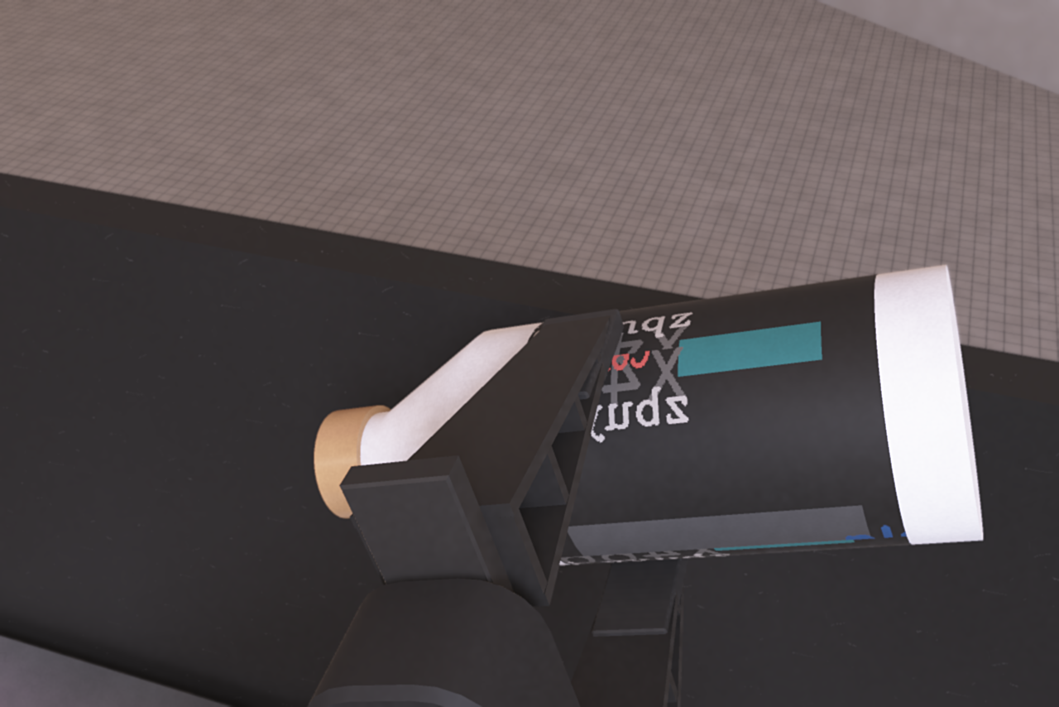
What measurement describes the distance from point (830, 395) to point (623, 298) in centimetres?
11.7

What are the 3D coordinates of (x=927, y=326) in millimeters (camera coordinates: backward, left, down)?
(-237, -83, -6)

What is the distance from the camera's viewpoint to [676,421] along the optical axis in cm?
25.1

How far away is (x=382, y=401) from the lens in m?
0.392

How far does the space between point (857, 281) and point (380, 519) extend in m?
0.131

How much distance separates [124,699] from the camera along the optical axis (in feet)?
1.776

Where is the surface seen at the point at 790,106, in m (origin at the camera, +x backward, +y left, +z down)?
(-2.853, -0.652, -0.617)

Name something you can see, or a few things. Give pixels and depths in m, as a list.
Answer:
- bottle [740,424]: 0.246 m

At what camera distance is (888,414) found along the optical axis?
235 millimetres

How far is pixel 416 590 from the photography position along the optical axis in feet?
0.599

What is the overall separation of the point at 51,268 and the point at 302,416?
0.103 m

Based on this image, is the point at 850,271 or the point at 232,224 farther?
the point at 850,271

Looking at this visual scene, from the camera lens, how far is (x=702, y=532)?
0.851 feet

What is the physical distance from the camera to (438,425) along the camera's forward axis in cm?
27.8

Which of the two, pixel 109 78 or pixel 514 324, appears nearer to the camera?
pixel 514 324

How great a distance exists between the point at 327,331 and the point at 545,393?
171 millimetres

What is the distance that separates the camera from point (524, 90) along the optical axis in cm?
294.4
